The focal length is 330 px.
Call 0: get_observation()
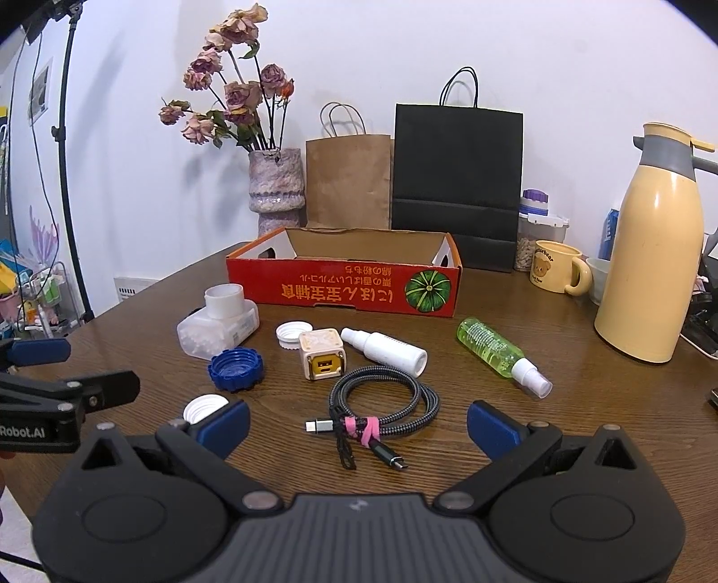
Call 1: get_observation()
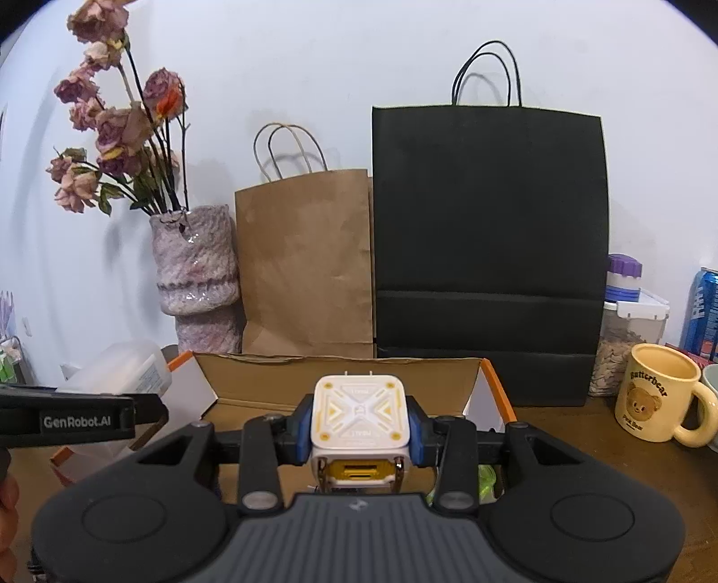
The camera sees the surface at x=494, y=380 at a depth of 262 millimetres.
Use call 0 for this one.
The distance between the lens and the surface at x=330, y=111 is 679 millimetres.
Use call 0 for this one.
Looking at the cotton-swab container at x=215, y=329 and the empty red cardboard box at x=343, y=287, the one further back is the empty red cardboard box.
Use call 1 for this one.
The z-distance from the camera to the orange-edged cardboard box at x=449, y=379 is 320 millimetres.
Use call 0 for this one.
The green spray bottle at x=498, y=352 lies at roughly 312 millimetres from the camera.
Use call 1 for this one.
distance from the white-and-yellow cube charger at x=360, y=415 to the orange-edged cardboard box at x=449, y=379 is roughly 221 millimetres
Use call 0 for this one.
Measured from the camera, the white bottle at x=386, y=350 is 321 millimetres away.
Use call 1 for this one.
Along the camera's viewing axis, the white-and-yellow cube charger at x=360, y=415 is 118 millimetres out.
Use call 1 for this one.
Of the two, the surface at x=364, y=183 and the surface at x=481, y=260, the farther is the surface at x=364, y=183.
